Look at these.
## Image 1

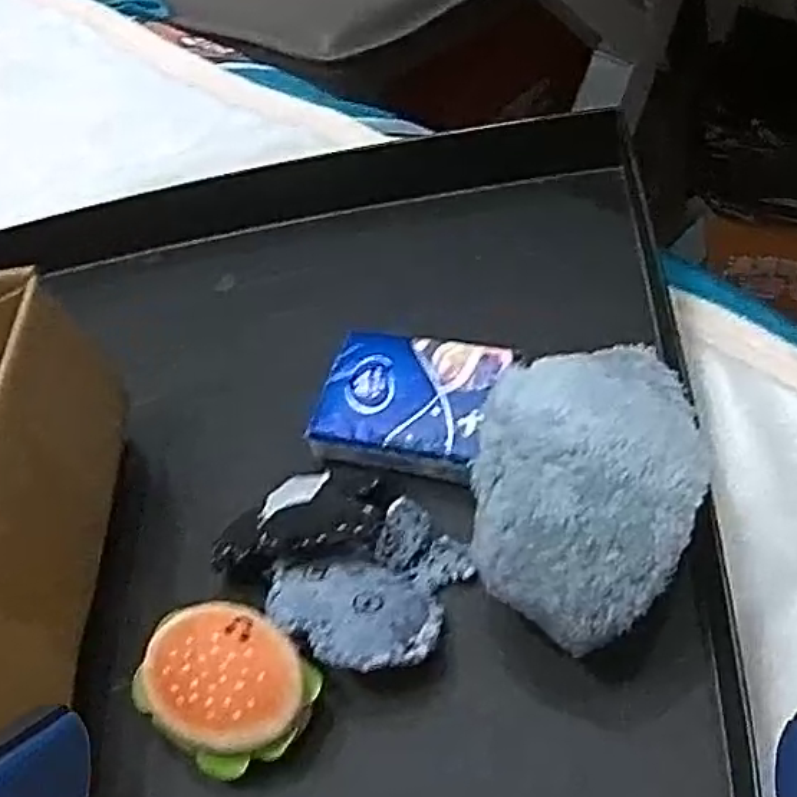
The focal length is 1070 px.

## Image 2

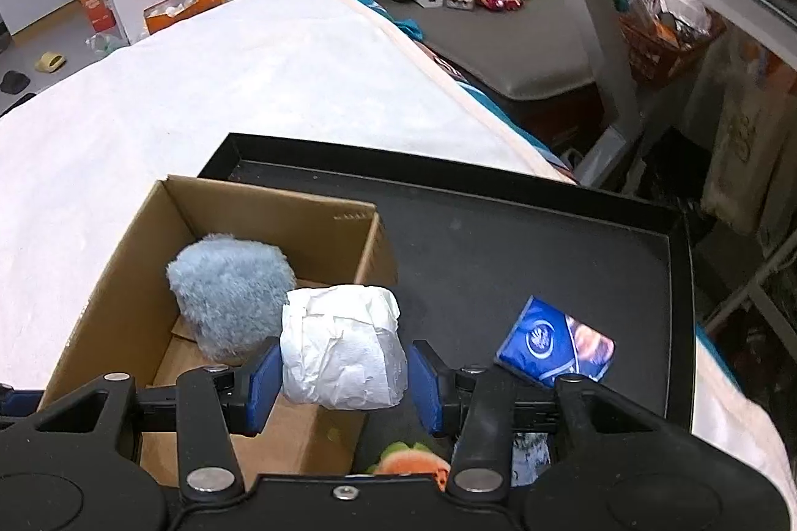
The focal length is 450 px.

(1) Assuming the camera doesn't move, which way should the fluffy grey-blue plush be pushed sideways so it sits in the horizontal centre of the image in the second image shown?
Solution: Right
